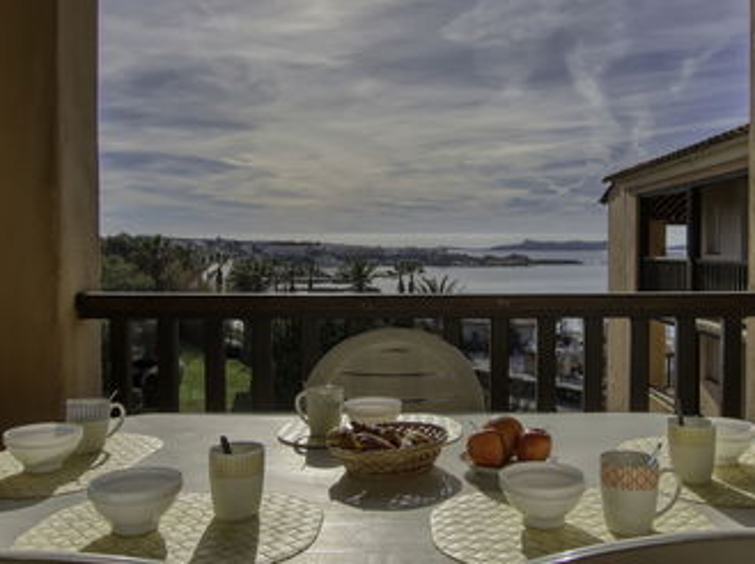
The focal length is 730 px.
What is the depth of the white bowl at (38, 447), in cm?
132.6
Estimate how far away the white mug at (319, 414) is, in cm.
155.0
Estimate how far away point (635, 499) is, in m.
1.02
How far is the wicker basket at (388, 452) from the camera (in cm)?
129.1
